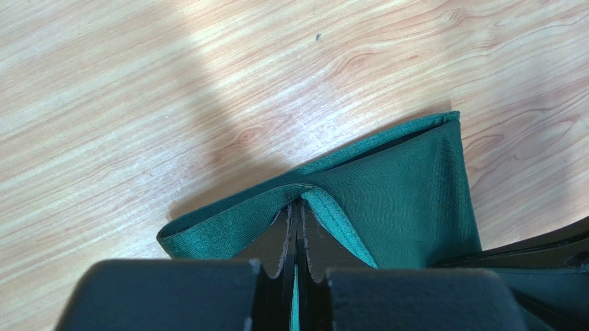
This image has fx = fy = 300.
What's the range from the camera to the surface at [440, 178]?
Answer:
Its depth is about 171 millimetres.
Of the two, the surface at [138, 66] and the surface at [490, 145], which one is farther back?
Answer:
The surface at [490, 145], it's more distant.
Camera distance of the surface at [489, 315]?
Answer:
29 millimetres from the camera.
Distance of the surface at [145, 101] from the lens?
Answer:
129 millimetres.
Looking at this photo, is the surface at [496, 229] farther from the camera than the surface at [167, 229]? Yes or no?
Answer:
Yes.
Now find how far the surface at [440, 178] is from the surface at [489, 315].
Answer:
roughly 155 millimetres
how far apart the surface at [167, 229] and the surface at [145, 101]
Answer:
~61 millimetres
